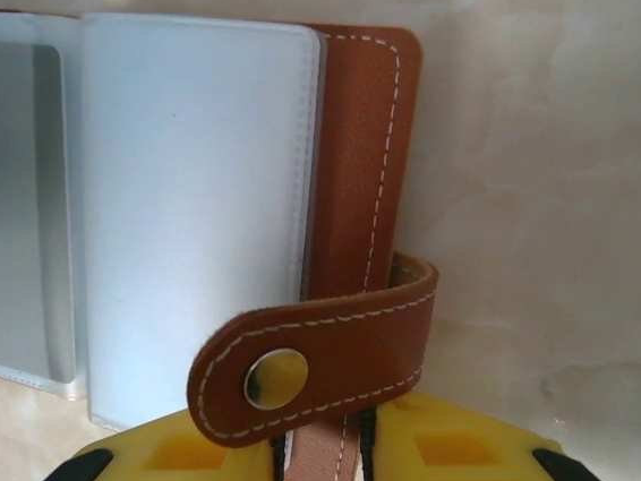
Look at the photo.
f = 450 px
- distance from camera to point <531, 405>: 9.5 centimeters.
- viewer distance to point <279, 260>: 8.3 centimeters.
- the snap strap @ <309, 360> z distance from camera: 6.5 centimeters.
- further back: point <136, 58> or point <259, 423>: Point <136, 58>.
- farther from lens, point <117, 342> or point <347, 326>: Point <117, 342>.
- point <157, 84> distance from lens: 8.2 centimeters.
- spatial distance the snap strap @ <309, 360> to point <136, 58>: 6.3 centimeters.
